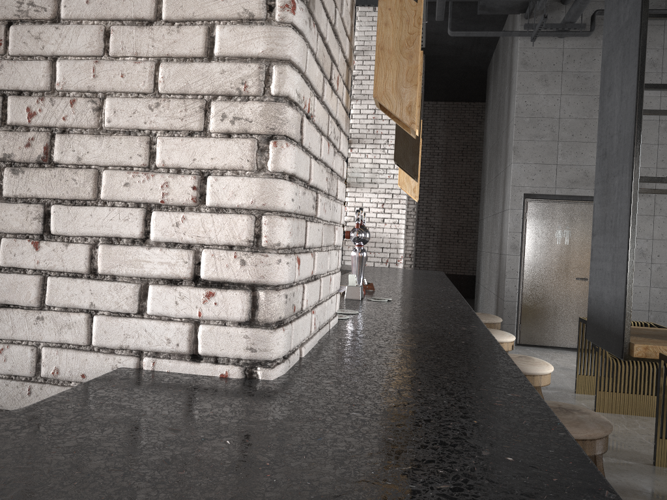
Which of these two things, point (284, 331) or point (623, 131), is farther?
point (623, 131)

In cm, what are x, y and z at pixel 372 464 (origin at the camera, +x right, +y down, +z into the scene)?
(5, 27, 68)

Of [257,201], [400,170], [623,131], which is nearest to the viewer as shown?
[257,201]

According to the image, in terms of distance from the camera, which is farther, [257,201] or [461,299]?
[461,299]

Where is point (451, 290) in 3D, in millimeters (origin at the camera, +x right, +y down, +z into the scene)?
(685, 301, 3347)

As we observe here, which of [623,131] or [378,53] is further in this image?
[623,131]

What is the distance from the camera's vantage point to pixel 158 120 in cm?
107

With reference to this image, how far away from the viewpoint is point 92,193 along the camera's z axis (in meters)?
1.09

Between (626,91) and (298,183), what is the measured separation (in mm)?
3715

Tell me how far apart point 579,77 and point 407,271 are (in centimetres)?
435

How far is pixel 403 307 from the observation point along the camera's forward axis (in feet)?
7.59

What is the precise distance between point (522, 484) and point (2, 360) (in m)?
0.97

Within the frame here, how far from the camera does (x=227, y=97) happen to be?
1063 millimetres

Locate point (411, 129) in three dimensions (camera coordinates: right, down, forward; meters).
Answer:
(0.23, -0.31, 1.67)

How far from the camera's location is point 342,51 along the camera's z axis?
1.62 meters

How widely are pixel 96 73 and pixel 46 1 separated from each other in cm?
18

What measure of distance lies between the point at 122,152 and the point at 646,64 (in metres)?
8.19

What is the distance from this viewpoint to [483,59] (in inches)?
445

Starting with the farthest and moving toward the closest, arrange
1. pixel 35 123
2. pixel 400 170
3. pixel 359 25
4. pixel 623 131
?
pixel 359 25 > pixel 623 131 > pixel 400 170 > pixel 35 123

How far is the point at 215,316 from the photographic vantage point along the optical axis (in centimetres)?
105

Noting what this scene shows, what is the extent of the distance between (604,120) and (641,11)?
0.88 meters

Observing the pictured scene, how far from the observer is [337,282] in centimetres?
176

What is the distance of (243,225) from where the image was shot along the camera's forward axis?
105 centimetres
